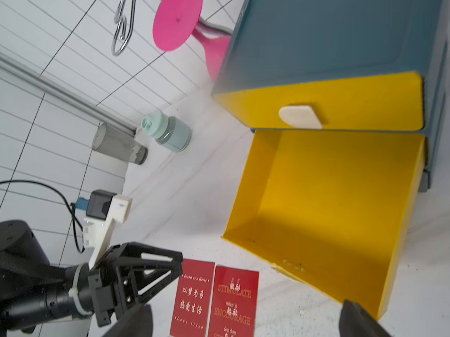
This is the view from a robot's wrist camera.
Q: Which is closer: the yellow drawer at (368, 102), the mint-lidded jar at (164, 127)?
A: The nearer one is the yellow drawer.
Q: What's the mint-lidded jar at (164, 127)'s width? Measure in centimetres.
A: Something like 7.6 centimetres.
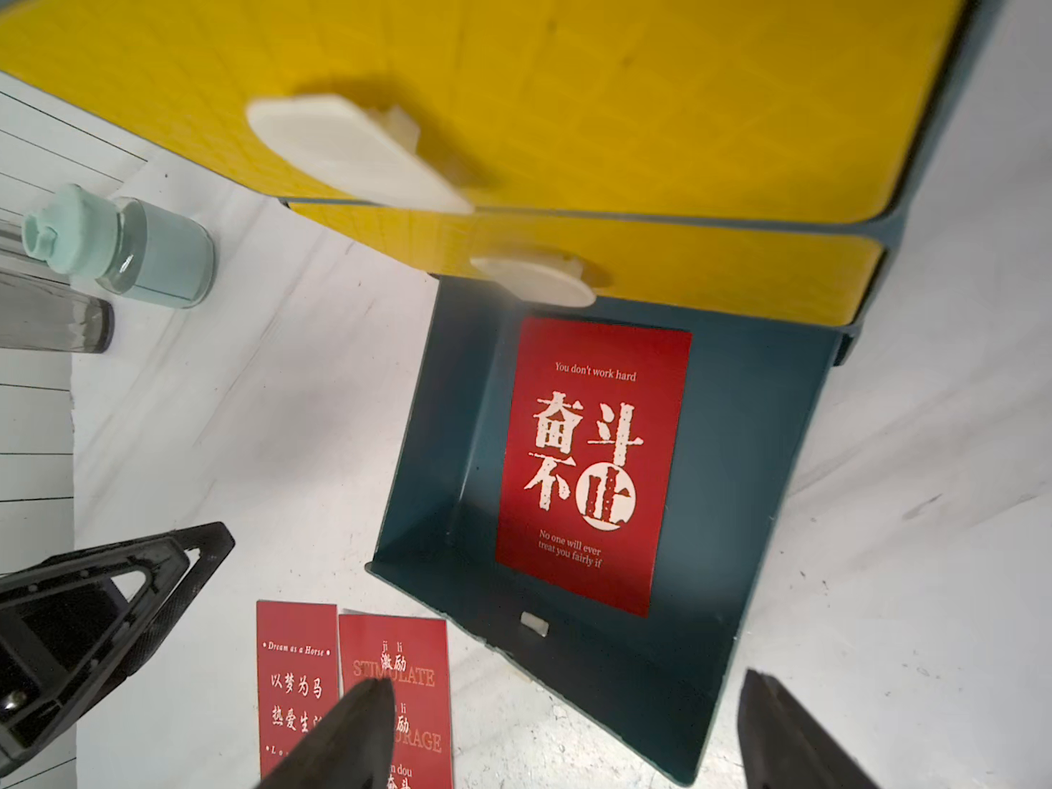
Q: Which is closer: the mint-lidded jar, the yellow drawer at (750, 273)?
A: The nearer one is the yellow drawer.
